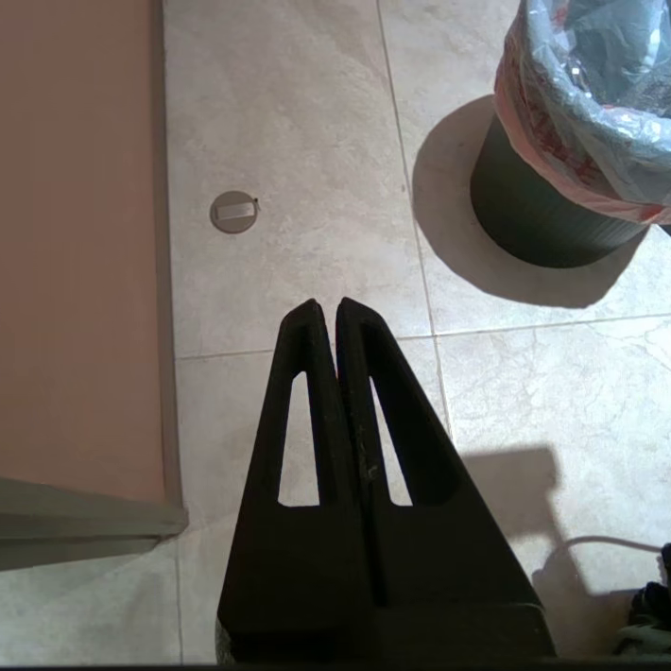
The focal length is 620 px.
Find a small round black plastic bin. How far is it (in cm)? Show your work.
Position in the image: (545, 230)
Opposite edges: (476, 166), (602, 257)
Size in pixels = sqrt((602 - 476)^2 + (257 - 166)^2) = 155 px
Real size ≈ 17.7 cm
Distance from the camera = focal length * real size / size in pixels = 620 * 17.7 / 155 = 70.8 cm
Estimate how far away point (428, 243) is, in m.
0.762
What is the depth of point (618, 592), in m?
0.629
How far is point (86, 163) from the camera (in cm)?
44.7
